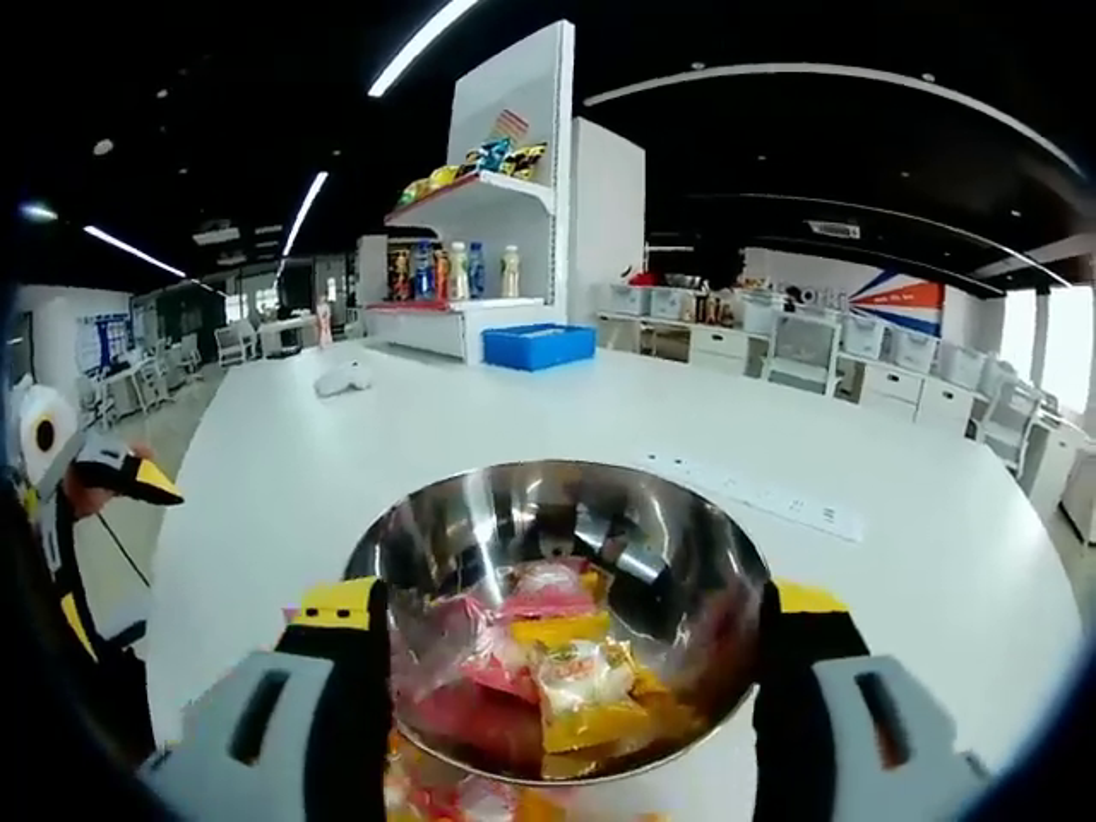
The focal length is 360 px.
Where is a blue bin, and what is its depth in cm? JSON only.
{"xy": [542, 346], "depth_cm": 86.8}
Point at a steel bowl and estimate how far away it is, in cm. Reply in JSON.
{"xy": [687, 574], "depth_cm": 16.4}
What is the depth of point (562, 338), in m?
0.918
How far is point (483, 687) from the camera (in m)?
0.144
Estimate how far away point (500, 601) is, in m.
0.177
